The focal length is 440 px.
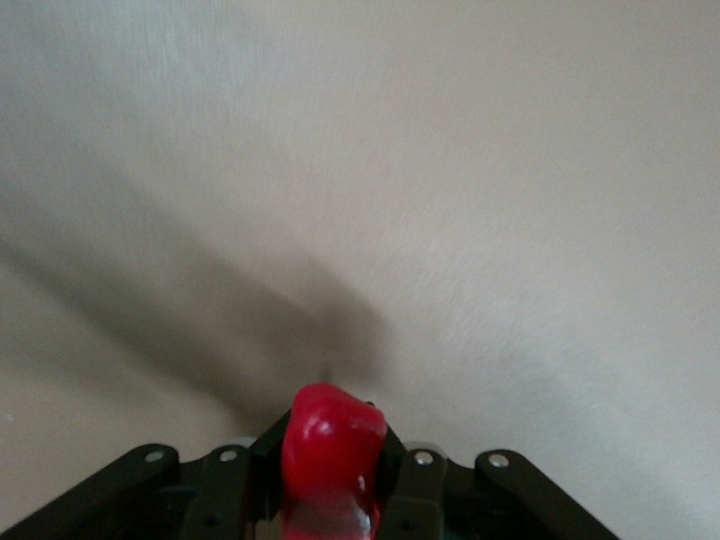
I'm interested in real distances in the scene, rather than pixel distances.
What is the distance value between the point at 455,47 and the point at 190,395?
158mm

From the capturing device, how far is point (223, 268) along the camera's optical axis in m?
0.155

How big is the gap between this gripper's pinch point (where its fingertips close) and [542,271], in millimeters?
103

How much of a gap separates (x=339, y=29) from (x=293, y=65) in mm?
20

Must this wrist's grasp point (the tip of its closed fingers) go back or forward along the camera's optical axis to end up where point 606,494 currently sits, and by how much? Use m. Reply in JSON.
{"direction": "forward", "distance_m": 0.030}

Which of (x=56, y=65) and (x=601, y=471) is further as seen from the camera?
(x=601, y=471)

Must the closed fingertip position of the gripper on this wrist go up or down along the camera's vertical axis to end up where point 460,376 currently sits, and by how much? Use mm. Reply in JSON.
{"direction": "up", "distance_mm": 22}

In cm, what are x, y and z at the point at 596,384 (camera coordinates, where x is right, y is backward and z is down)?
(9.9, -18.3, 4.6)

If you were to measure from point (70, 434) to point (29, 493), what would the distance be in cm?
2.8

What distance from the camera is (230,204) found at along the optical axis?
15.1 centimetres

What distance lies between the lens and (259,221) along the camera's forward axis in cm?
15.4

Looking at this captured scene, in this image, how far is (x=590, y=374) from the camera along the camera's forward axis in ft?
0.596

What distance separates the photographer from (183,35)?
5.50 inches

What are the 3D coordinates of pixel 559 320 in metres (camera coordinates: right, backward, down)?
(0.079, -0.175, 0.018)

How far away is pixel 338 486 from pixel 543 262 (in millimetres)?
114

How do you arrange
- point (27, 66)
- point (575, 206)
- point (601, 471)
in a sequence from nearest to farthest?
point (27, 66) → point (575, 206) → point (601, 471)

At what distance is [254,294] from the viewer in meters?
0.158

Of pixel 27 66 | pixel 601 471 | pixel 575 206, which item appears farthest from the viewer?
pixel 601 471

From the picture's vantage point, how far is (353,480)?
107mm

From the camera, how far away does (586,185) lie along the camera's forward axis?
16.6cm

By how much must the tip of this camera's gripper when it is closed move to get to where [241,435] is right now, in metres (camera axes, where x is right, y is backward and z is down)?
(-0.037, -0.003, 0.000)

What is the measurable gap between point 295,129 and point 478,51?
7.0 cm

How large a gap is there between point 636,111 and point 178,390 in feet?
0.659

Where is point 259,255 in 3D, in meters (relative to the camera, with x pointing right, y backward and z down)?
(-0.037, -0.156, -0.007)

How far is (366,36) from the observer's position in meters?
0.146

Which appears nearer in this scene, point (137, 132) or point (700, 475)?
point (137, 132)
